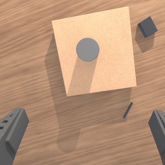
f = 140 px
**Question:** Tell me how far the end effector's fingertips are from the cylinder located at (87,49).
**Answer:** 11.7 centimeters

**Question:** Figure out whether the block located at (147,27) lies left or right of the hand.
**Answer:** Right

**Question:** How much further along its pointing direction must the tool tip go to reach the level of the driver bit located at (128,110)?
**Answer:** 11.9 centimeters

